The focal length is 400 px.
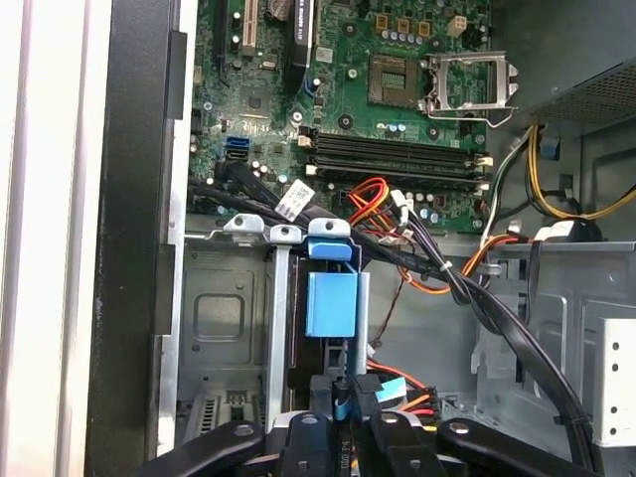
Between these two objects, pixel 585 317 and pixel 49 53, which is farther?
pixel 49 53

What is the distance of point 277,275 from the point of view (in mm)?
160

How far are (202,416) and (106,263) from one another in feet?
0.524

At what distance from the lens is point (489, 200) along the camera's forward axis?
1.108 ft

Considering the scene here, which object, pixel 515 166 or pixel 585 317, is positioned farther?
pixel 515 166

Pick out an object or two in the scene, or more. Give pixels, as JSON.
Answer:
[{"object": "small blue wire connector", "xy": [343, 396]}]

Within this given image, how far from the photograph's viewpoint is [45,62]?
283mm

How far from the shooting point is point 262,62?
295mm

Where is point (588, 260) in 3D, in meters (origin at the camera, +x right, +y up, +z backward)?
(0.162, -0.011, -0.231)

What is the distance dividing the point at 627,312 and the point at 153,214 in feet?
0.774

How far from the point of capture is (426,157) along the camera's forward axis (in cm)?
31.4

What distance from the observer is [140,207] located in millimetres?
131

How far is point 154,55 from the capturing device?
0.436 ft

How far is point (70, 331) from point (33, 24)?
22.4cm

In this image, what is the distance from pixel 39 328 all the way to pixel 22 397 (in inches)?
1.97

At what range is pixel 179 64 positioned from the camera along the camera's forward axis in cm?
14.0

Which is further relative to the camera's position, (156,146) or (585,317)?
(585,317)

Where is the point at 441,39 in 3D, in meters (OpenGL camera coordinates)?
(0.105, 0.170, -0.327)
